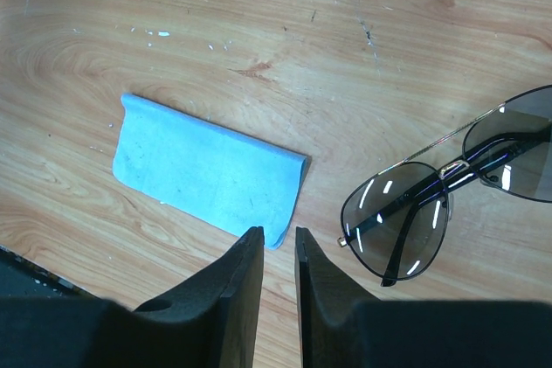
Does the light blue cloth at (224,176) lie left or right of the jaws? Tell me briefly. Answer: left
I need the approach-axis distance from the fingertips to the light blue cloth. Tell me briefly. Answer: Looks like 0.084 meters.
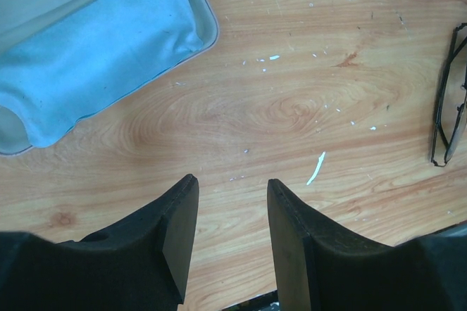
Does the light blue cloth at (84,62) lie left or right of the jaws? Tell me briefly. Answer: left
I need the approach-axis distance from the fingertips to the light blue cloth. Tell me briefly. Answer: Looks like 0.078 meters.
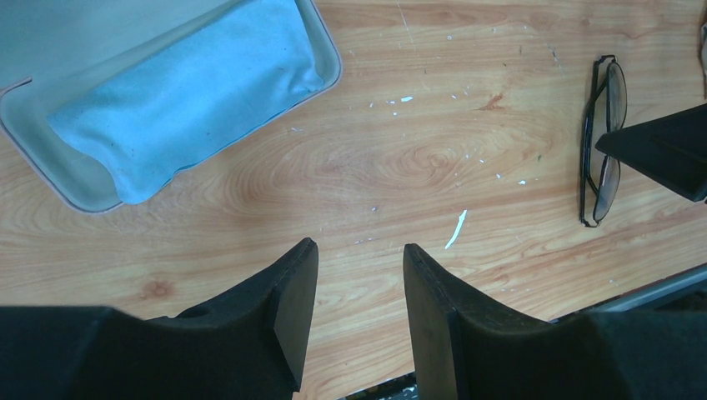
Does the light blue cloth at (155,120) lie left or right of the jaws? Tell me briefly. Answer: left
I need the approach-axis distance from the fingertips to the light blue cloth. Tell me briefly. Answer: Looks like 0.069 meters.
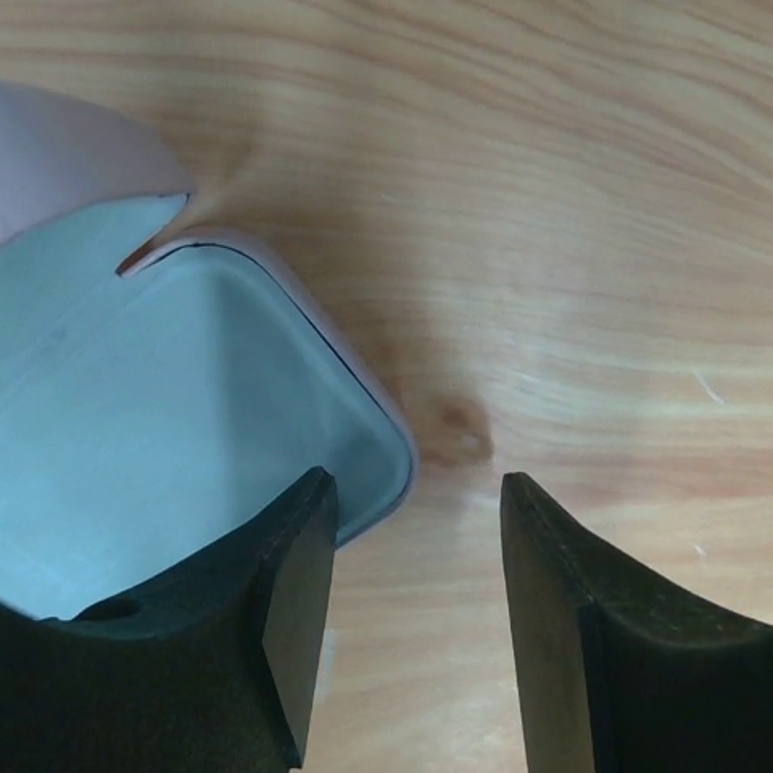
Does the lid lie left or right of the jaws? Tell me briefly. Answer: left
